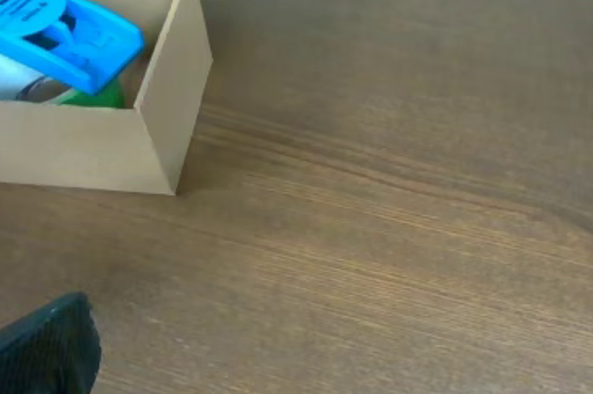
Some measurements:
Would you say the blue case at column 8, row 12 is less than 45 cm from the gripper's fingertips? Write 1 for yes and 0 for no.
1
